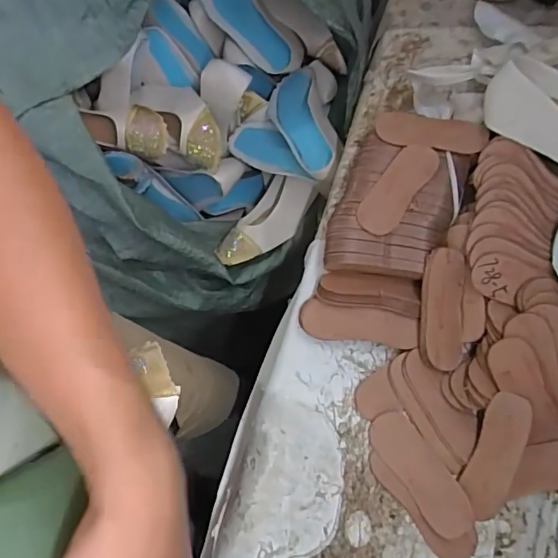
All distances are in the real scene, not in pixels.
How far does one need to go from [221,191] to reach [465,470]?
58.8 cm

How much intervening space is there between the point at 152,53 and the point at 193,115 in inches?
5.08

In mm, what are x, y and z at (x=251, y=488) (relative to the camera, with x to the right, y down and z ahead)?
(-30, 233, 570)

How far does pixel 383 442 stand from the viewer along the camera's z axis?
574mm

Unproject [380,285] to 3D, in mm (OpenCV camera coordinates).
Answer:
(121, 7, 612)

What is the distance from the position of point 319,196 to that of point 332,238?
11.13 inches

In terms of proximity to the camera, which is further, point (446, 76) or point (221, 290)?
point (221, 290)

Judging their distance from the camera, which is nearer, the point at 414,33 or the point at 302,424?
the point at 302,424

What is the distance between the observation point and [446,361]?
22.99 inches

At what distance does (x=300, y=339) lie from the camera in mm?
620

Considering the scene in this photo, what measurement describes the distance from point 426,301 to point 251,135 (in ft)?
1.607

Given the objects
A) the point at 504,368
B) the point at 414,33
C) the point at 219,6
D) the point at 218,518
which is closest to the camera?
the point at 504,368

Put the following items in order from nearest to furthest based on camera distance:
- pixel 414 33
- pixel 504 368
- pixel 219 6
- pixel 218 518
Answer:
pixel 504 368
pixel 218 518
pixel 414 33
pixel 219 6

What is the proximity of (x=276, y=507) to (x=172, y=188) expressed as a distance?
621mm

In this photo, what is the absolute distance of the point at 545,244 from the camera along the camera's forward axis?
1.906 feet

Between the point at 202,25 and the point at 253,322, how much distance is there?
0.573 metres

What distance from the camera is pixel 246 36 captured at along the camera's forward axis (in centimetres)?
90.1

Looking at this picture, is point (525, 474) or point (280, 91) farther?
point (280, 91)

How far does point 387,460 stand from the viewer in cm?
56.6

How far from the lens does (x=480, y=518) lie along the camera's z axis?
545 millimetres

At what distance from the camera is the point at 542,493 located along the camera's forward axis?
1.843 feet

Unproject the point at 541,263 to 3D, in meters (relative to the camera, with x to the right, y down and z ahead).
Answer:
(0.295, -0.017, 0.575)

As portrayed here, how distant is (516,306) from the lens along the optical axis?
57.3 cm
